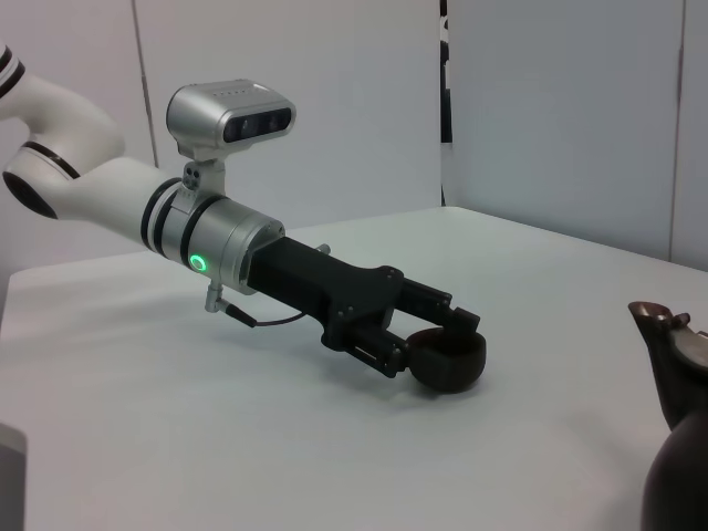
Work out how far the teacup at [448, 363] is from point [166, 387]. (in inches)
I get 7.2 in.

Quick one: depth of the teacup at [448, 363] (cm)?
The depth is 39.1 cm.

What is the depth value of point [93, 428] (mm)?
Around 386 mm.

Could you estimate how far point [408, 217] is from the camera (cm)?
I'd estimate 92.8 cm.

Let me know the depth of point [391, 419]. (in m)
That's 0.380 m.

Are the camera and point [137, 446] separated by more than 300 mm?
Yes

